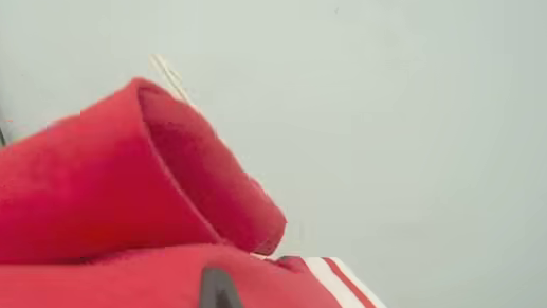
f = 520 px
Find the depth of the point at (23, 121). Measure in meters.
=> 0.819 meters
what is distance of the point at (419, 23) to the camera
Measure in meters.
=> 0.488 meters
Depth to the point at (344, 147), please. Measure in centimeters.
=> 57.5 centimeters
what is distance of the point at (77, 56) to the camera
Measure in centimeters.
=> 69.6 centimeters
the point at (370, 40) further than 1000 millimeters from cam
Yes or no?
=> No
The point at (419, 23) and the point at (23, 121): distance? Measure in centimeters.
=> 61.6 centimeters
